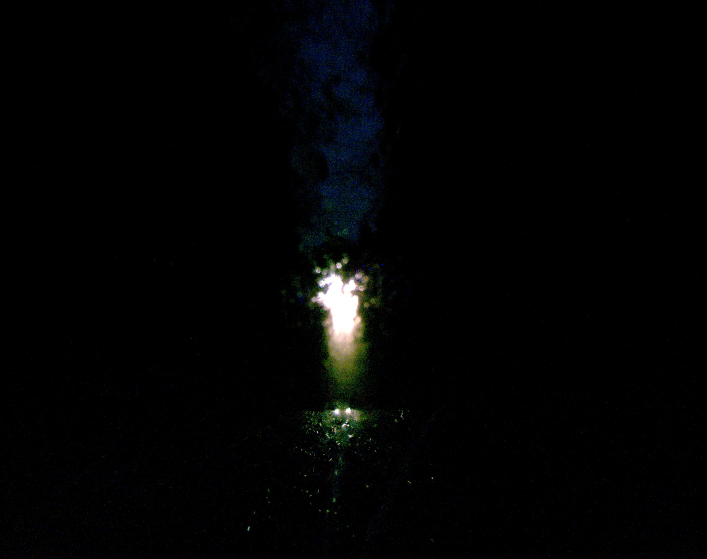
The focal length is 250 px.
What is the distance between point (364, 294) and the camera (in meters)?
26.3

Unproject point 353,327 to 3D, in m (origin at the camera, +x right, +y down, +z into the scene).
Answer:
(-0.06, 1.59, 8.74)

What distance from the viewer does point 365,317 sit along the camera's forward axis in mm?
10923

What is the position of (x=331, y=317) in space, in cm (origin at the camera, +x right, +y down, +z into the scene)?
(-109, 162, 1156)

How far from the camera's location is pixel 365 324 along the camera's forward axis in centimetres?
913

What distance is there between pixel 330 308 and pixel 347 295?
38.1ft

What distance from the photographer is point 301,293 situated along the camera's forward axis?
55.3 feet

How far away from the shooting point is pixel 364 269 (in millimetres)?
74712

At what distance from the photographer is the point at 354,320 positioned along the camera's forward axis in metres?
10.3

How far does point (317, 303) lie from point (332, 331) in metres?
9.68

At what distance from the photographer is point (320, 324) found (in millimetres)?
9585

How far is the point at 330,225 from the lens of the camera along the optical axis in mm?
17883

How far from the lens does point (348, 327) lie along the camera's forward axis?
8.73 meters

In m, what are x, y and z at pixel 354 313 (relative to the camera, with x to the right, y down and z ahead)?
(-0.01, 1.51, 11.99)
